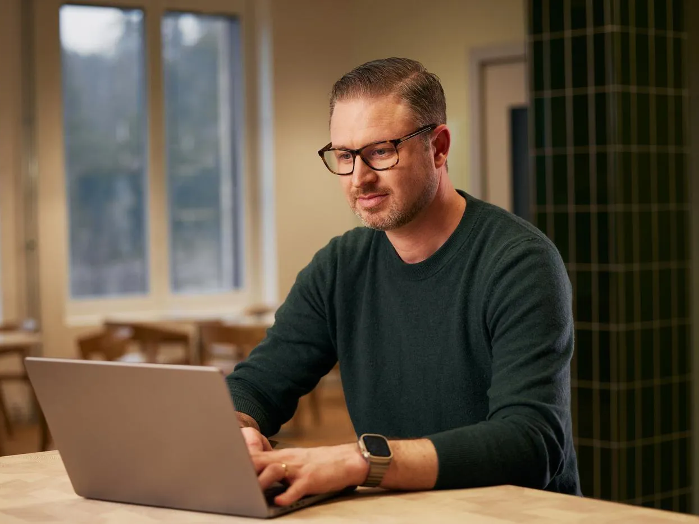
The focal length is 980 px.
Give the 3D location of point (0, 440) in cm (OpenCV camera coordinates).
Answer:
(-223, 114, 622)

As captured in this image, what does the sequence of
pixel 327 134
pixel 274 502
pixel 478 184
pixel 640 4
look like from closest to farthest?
pixel 274 502, pixel 640 4, pixel 478 184, pixel 327 134

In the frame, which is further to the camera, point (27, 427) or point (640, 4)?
point (27, 427)

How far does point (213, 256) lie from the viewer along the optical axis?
827 centimetres

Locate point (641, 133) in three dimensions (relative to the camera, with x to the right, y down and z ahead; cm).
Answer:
(117, -52, 393)

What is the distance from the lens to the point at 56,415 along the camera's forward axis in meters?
1.39

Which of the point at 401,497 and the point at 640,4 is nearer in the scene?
the point at 401,497

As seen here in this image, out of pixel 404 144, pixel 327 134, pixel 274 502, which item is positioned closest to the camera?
pixel 274 502

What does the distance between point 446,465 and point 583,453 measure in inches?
106

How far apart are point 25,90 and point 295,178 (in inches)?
87.9

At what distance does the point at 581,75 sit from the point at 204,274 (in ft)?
16.0

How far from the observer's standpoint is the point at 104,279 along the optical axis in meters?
7.69

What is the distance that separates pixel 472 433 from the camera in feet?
4.87

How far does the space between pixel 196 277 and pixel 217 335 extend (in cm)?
204

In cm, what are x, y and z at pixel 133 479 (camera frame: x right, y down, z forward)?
(-30, 30, 135)

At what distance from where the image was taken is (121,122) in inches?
305

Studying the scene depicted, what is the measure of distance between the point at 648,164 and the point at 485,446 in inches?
109

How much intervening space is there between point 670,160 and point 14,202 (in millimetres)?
4841

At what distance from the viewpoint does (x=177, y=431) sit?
1.28 m

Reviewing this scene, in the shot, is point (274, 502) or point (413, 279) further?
point (413, 279)

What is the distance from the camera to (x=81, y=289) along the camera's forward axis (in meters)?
7.57

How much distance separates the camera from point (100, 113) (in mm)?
7661

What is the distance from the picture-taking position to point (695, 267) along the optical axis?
4.16 meters
